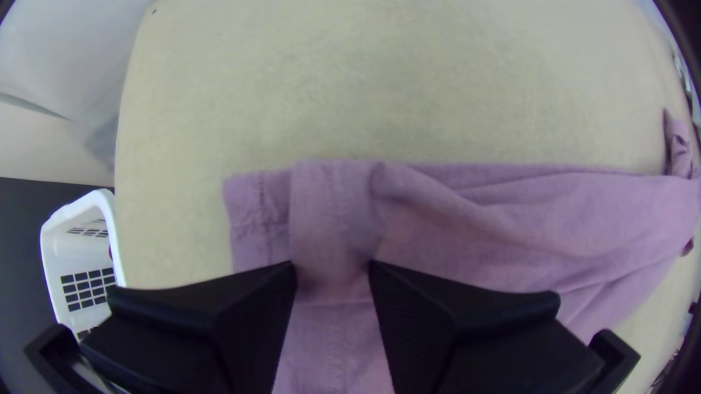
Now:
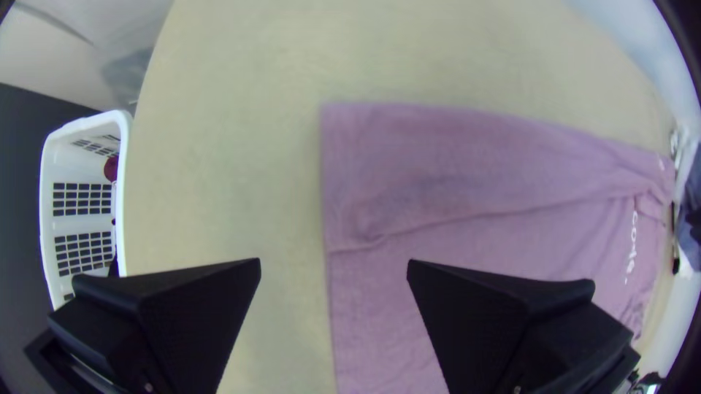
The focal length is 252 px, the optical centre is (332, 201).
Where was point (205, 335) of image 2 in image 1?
on the gripper
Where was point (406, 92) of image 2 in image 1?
[479, 81]
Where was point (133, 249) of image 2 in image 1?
hidden
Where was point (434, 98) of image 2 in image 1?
[512, 83]
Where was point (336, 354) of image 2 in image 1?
out of view
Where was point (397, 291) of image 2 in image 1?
hidden
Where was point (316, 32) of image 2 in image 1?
[329, 24]
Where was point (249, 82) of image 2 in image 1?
[253, 113]
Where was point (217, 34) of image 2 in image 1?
[192, 63]
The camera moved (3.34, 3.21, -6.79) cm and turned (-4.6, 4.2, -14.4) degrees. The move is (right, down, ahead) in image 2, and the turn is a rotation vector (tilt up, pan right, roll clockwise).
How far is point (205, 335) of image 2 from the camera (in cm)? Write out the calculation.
Same point in image 1: it moves with the camera, so can't triangulate
Depth by eye ≈ 6.1 cm
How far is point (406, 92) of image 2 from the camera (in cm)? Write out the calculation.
Same point in image 1: (479, 81)
Lens distortion: too large to triangulate
Depth by eye ≈ 18.6 cm
